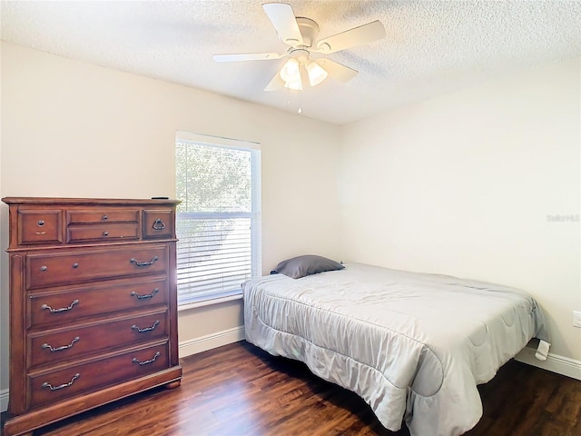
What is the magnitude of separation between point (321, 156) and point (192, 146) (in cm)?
165

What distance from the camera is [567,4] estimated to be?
1701 millimetres

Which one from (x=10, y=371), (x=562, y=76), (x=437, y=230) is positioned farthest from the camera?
(x=437, y=230)

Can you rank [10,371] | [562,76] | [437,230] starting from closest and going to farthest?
1. [10,371]
2. [562,76]
3. [437,230]

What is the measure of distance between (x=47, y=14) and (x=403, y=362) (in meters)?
2.75

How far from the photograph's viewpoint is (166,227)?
2.26m

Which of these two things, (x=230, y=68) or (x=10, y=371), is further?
(x=230, y=68)

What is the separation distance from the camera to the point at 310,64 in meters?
2.03

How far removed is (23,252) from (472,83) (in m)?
3.57

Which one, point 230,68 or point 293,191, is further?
point 293,191

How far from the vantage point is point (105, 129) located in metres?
2.40

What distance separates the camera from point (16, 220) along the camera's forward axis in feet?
5.69

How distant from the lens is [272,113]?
11.1ft

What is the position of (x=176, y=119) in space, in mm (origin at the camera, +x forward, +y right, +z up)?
(2746, -1009, 872)

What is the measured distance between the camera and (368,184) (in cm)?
377

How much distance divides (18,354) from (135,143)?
162cm

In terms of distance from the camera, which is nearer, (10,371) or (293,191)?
(10,371)

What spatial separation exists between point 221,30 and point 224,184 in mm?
1444

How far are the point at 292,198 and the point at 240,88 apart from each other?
1.30 m

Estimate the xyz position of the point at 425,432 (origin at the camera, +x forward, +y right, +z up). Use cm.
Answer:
(153, 66, -106)

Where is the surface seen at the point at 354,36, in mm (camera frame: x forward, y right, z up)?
(1653, 341, 966)

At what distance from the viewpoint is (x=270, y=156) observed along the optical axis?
3352mm

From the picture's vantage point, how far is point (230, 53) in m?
2.20
